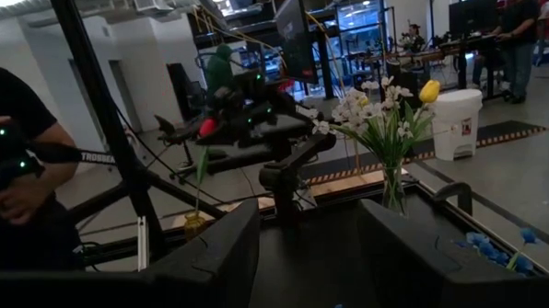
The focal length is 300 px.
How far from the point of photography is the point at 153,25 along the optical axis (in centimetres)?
528.7

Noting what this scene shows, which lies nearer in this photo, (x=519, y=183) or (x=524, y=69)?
(x=519, y=183)

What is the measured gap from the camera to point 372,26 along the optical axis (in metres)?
5.181

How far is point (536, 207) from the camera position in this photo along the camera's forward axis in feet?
6.174

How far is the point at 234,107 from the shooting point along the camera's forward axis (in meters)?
0.680

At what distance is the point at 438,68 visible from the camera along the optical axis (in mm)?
4568

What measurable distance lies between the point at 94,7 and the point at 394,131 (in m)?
5.560

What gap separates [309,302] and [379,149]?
34.0cm

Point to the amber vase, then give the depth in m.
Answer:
(196, 222), 0.707 m

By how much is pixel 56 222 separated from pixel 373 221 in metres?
0.910

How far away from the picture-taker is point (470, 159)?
270.8 cm

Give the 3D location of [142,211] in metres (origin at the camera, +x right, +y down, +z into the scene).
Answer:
(-0.341, 0.148, 0.772)

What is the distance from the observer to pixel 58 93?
16.069 feet

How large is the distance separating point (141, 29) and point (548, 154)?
5.910 m

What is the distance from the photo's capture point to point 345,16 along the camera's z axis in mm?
5236

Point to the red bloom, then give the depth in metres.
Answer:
[208,127], 0.684 metres

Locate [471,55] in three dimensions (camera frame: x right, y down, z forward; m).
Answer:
(2.810, -1.407, 4.151)

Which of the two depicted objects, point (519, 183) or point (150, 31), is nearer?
point (519, 183)

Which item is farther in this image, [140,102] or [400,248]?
[140,102]
